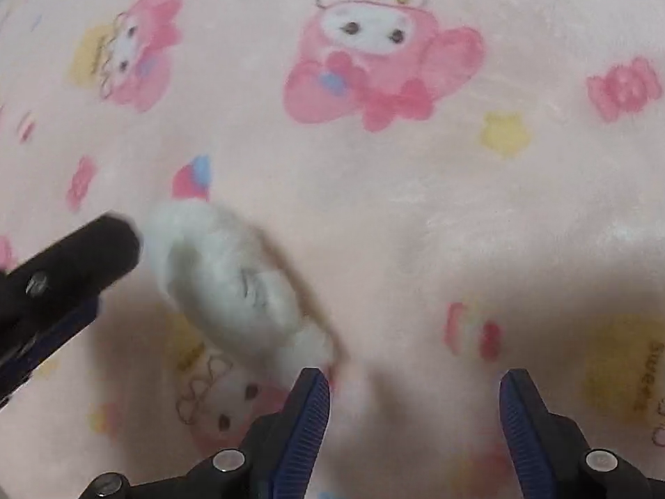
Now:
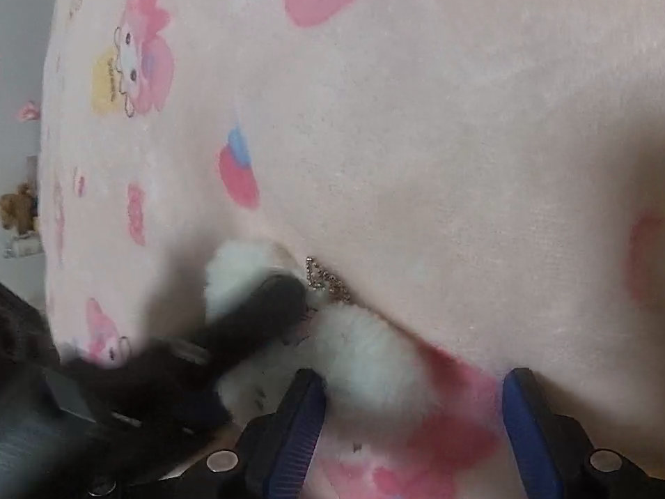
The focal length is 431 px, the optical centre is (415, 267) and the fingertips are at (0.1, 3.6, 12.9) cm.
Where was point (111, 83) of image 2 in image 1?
[96, 59]
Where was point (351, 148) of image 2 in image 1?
[298, 212]
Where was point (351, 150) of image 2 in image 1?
[298, 213]
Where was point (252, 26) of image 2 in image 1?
[250, 92]
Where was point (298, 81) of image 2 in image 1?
[277, 151]
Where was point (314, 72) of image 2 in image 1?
[287, 152]
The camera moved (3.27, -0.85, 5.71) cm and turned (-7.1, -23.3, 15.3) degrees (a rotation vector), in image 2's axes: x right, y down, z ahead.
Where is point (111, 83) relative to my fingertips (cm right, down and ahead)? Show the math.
In image 1: (96, 59)
Lens distortion: too large to triangulate
Estimated depth: about 21.3 cm
Right of the camera: about -20.1 cm
Down from the camera: about -12.1 cm
From the fingertips = (right, down, depth) - fingertips = (-20.1, -12.1, 21.3) - (0.1, 3.6, 12.9) = (-20.2, -15.7, 8.4) cm
Would the fingertips close on that exact spot? no
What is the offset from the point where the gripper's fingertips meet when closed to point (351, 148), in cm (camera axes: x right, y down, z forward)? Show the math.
In image 1: (298, 212)
Lens distortion: small
Corrected for the turn = (298, 212) rotated by (7.1, 23.3, -15.3) degrees = (457, 169)
Disparity in x = 457 - 351 = 106 px
Pixels from centre = 457 - 415 = 42 px
Depth = (focal length * move right - pixels from centre * move ahead) / disparity = (431 * 3.27 - 42 * 5.71) / 106 = (1409.37 - 239.82) / 106 = 1169.55 / 106 = 11.0 cm
Right of the camera = (x - centre x) * depth / focal length = (351 - 415) * 11.0 / 431 = -1.6 cm
Down from the camera = (y - centre y) * depth / focal length = (148 - 267) * 11.0 / 431 = -3.0 cm
From the fingertips = (right, down, depth) - fingertips = (-1.6, -3.0, 11.0) - (0.1, 3.6, 12.9) = (-1.7, -6.6, -1.9) cm
Would the fingertips close on that exact spot? no
